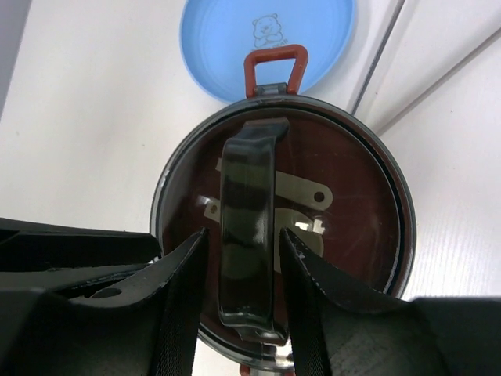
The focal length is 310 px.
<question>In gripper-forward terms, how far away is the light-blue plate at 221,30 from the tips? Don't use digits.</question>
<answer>Twelve inches</answer>
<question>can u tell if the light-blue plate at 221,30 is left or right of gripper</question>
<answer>Left</answer>
